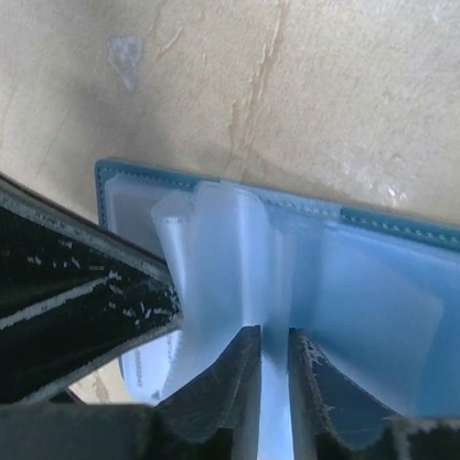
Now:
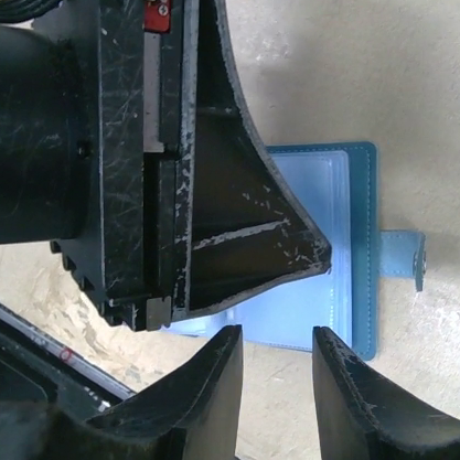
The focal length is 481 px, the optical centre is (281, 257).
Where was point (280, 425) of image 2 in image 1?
out of view
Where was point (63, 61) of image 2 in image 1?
moved
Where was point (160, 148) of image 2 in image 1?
moved
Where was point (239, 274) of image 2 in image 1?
moved
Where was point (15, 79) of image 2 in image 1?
moved
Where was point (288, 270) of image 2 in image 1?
moved
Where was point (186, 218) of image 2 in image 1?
moved
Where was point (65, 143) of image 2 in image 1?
moved
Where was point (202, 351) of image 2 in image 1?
on the gripper
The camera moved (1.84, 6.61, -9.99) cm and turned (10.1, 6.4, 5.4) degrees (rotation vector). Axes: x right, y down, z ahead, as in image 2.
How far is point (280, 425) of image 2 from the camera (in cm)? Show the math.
Match in image 1: out of view, so can't triangulate
Estimated depth ≈ 27.0 cm
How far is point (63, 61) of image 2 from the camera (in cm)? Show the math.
Match in image 1: it moved, so can't triangulate
Estimated depth ≈ 11.4 cm
